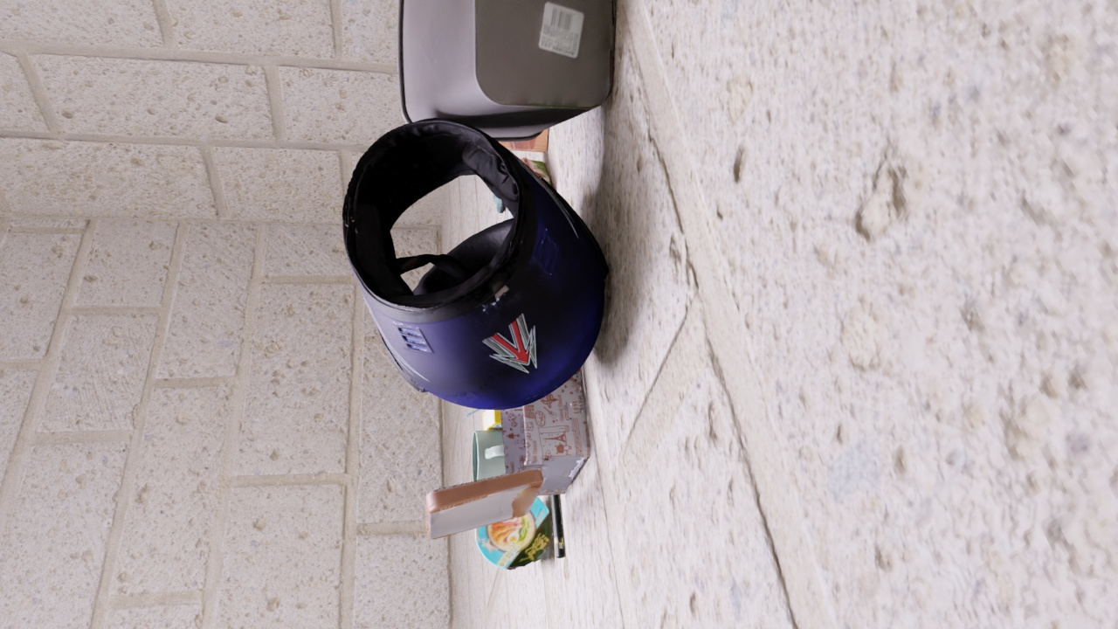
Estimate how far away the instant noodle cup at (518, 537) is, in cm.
117.5
